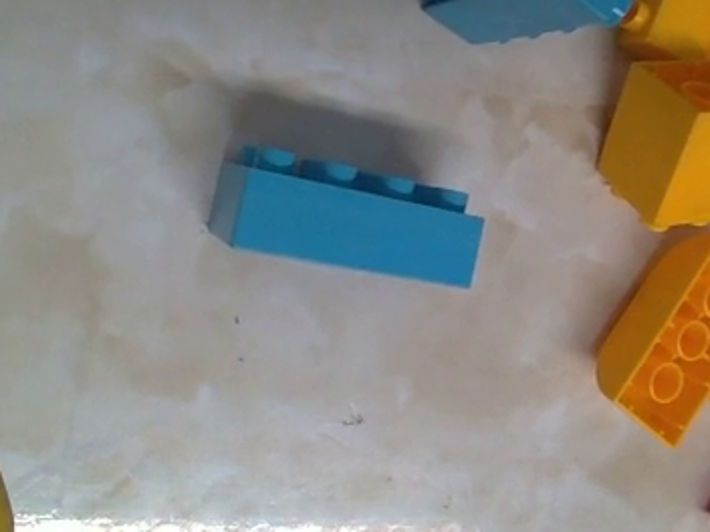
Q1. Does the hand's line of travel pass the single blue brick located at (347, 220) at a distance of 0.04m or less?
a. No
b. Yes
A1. b.

